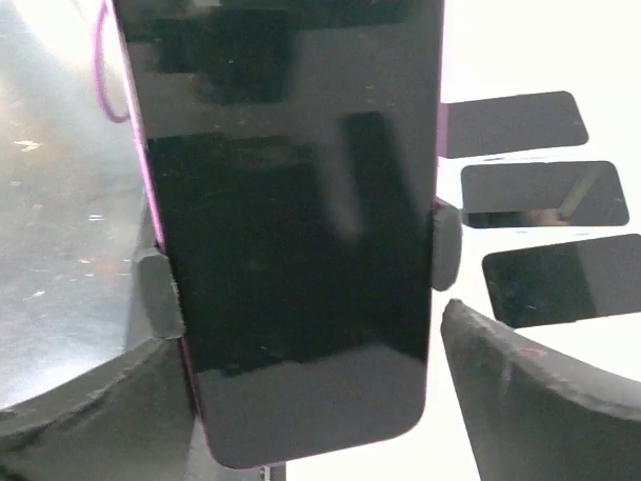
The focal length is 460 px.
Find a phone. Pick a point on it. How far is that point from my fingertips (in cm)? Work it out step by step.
Where the fingertips would meet: pixel (324, 311), depth: about 14.9 cm
Phone: pixel (285, 88), depth: about 11.2 cm
Ahead = object depth - fingertip depth = 11.2 - 14.9 = -3.7 cm
Right of the fingertips: about -0.9 cm
Down from the fingertips: about -5.9 cm
Distance = sqrt(ahead^2 + right^2 + down^2) = sqrt((-3.7)^2 + (-0.9)^2 + (-5.9)^2) = 7.0 cm
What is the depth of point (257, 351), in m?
0.137
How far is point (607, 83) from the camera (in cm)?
47.0
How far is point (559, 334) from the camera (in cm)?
37.5
